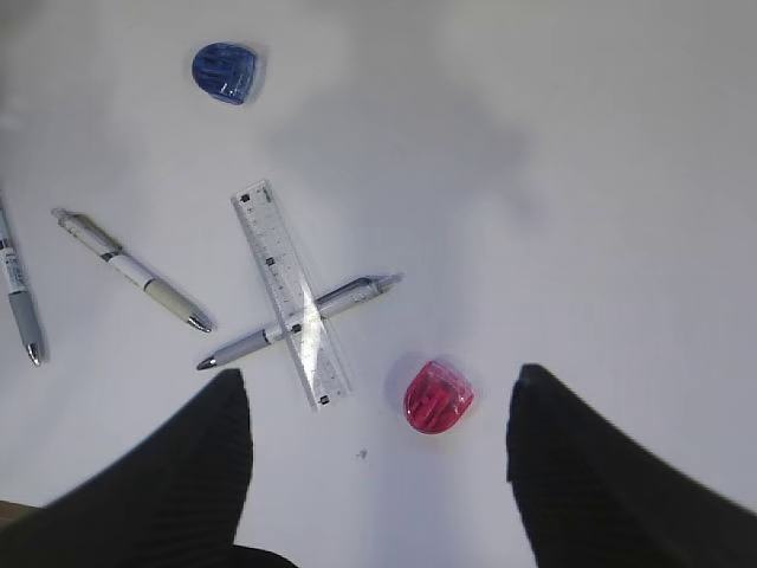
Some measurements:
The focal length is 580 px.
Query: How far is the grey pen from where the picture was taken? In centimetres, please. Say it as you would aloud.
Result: Thirty-nine centimetres
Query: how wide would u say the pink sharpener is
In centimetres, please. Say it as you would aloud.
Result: Four centimetres
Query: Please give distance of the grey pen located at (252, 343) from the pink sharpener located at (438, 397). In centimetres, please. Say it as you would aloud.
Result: Thirteen centimetres
